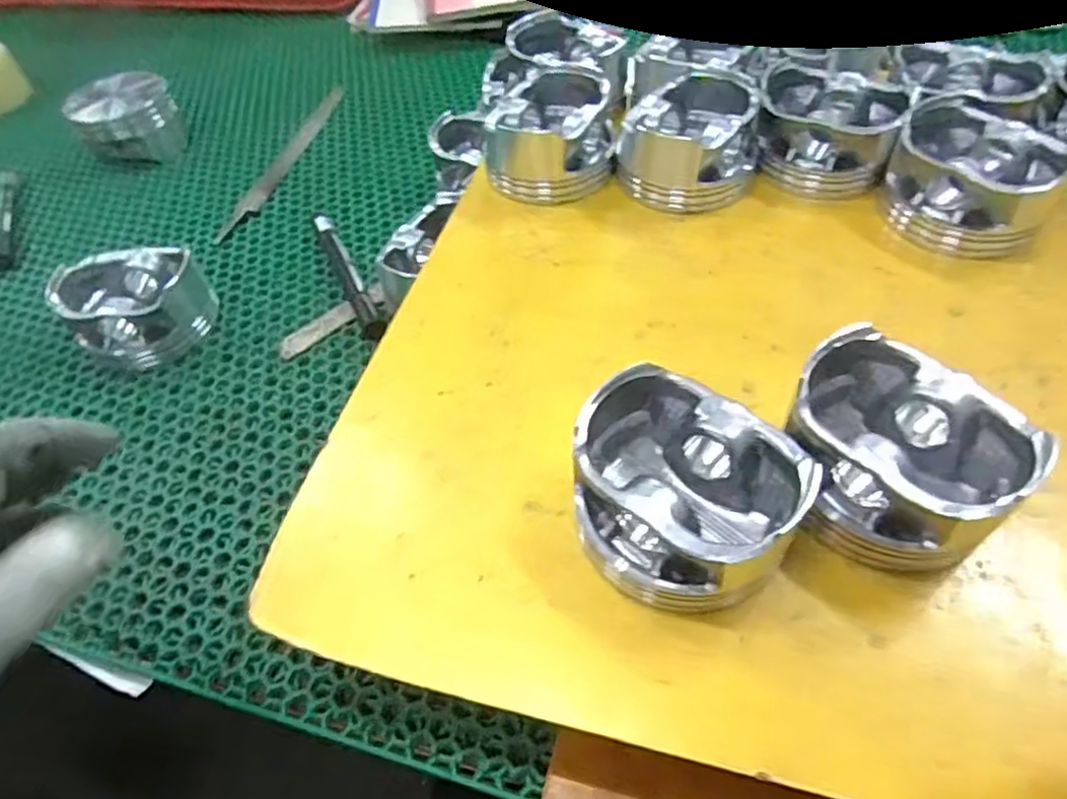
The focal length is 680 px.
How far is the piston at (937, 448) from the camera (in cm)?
27.1
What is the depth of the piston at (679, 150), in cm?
43.5
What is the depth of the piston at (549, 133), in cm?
44.7
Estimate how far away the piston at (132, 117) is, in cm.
62.1
